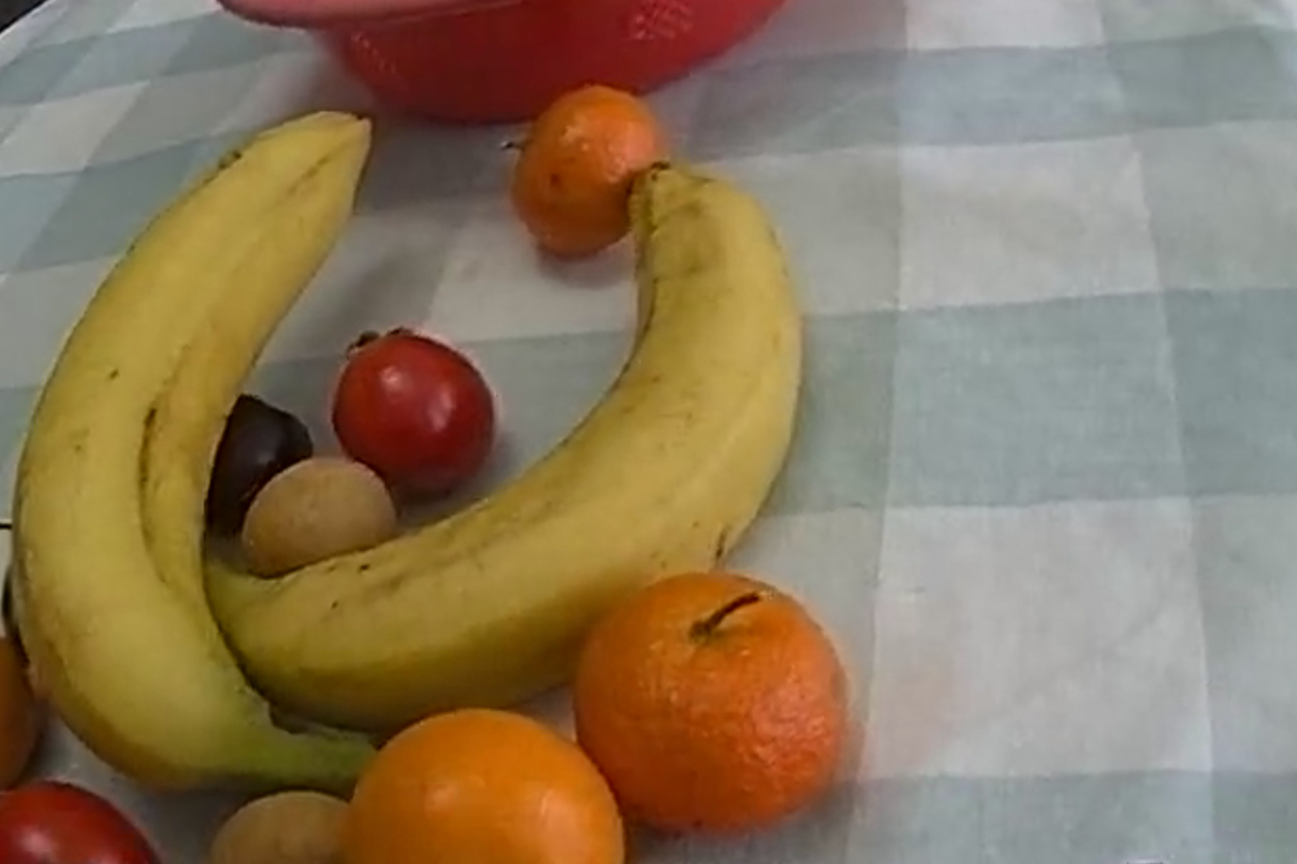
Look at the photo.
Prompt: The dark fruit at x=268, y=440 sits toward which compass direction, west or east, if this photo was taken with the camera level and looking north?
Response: west

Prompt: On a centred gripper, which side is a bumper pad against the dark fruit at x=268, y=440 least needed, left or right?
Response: right

